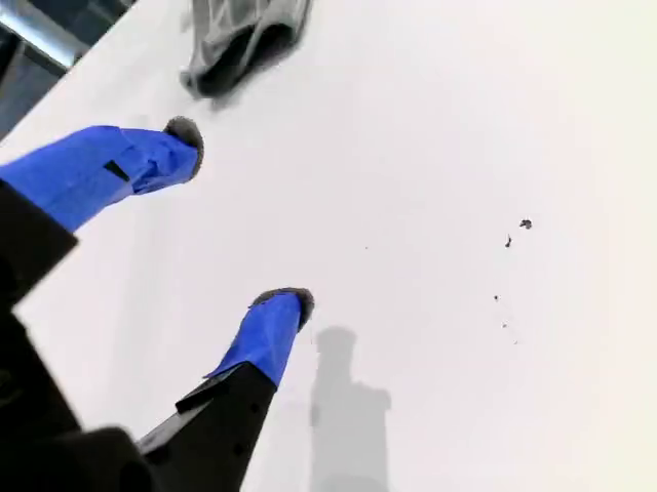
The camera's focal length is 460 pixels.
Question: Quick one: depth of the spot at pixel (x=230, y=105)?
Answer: Roughly 274 millimetres.

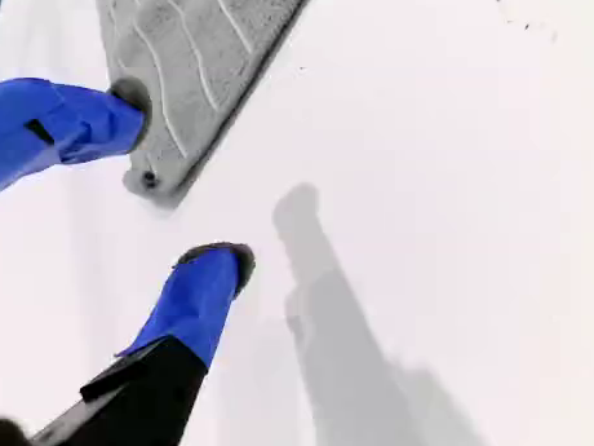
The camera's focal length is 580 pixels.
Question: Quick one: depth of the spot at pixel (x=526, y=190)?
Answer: Roughly 102 millimetres.

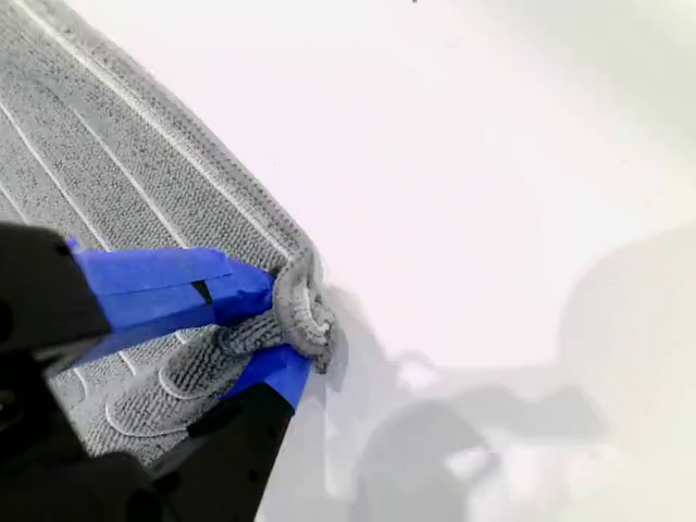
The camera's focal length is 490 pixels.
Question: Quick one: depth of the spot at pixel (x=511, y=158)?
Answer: Roughly 141 millimetres.

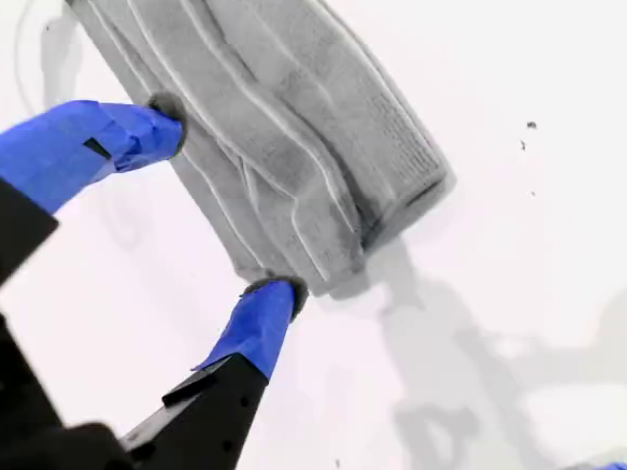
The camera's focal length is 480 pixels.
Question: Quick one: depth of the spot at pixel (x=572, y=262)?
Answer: Roughly 192 millimetres.

